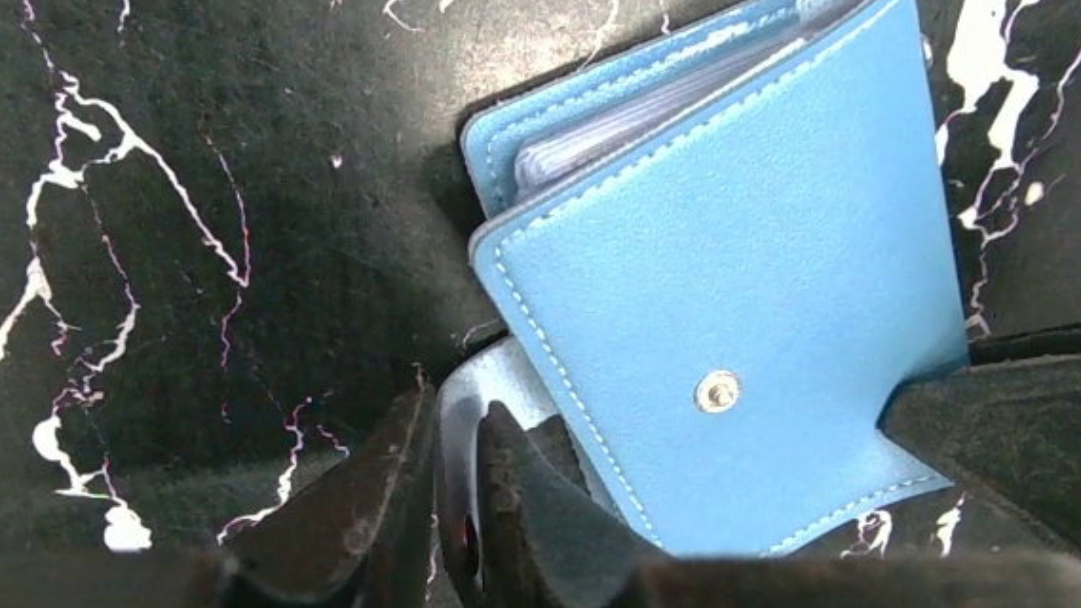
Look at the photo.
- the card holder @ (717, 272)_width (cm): 7.6
